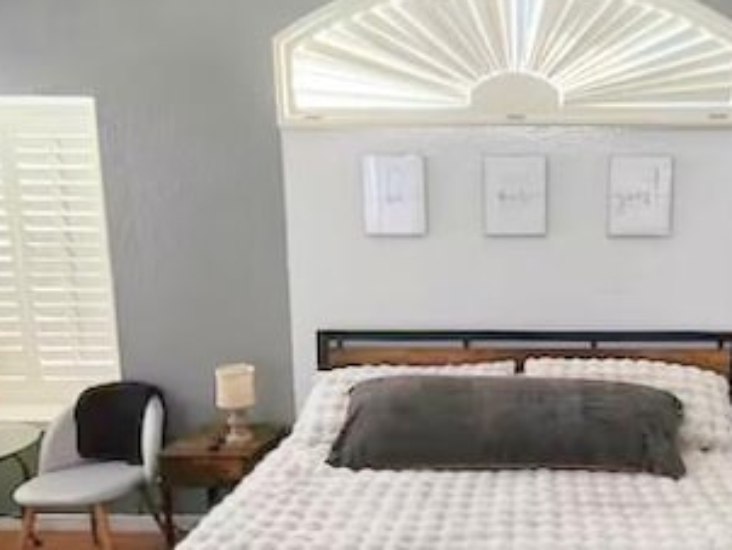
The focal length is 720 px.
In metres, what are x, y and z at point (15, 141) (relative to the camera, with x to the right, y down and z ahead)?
(-1.43, -0.55, 3.55)

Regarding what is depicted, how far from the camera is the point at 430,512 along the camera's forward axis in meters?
1.99

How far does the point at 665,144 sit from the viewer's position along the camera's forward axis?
279 centimetres

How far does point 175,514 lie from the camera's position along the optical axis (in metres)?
3.47

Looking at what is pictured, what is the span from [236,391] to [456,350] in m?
0.90

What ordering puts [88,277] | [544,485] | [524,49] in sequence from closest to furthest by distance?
1. [544,485]
2. [524,49]
3. [88,277]

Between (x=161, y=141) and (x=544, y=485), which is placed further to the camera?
(x=161, y=141)

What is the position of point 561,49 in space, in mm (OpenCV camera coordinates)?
(803, -912, 2882)

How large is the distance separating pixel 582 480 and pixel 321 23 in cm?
207

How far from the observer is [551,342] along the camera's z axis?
2.97m

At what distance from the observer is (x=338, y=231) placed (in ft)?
10.3

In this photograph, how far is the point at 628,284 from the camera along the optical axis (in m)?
2.88

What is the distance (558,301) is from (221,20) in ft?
5.81

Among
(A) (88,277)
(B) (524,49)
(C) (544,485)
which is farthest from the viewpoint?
(A) (88,277)

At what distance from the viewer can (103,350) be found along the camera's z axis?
11.7 ft

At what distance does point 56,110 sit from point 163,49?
1.96ft

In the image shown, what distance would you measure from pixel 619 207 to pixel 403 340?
1.07 meters

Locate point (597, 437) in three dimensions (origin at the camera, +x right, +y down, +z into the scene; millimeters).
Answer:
(752, 528, 2214)

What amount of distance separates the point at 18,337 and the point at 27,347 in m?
0.06

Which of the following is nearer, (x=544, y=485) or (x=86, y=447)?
(x=544, y=485)

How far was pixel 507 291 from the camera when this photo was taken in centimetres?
301

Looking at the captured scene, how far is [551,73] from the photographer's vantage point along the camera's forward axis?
2.91 meters

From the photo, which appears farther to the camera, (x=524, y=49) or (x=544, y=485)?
(x=524, y=49)
